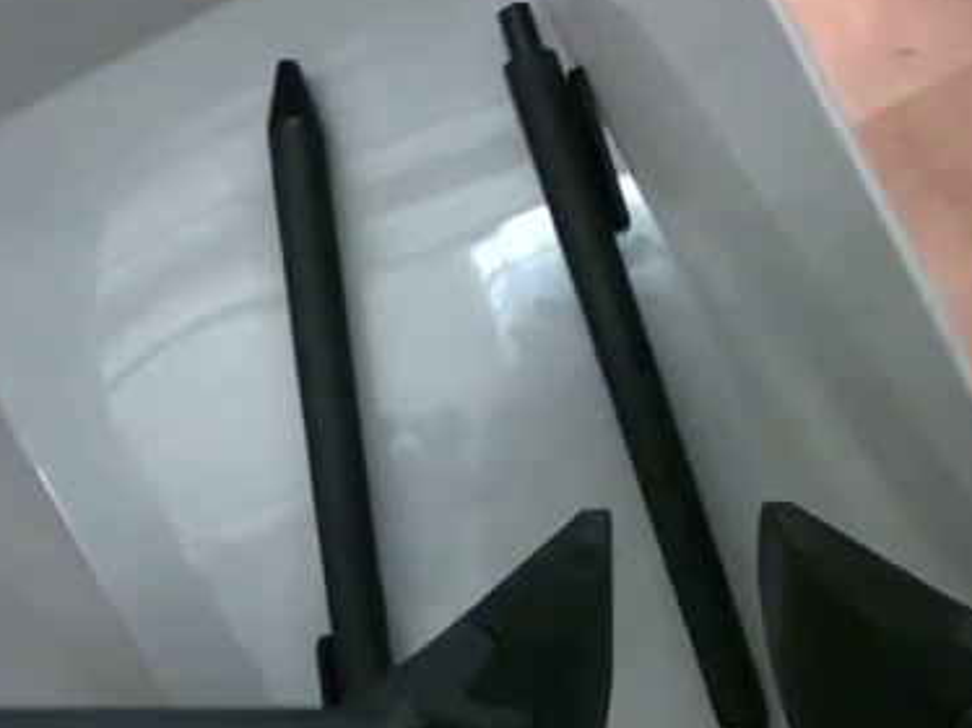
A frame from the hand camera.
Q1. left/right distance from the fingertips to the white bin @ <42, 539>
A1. left 11.1cm

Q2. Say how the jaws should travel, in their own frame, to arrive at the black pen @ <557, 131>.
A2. left 1.9cm, up 4.8cm, forward 6.2cm

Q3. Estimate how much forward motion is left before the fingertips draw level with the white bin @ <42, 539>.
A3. 3.5cm

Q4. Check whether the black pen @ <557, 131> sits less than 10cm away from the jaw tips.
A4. yes

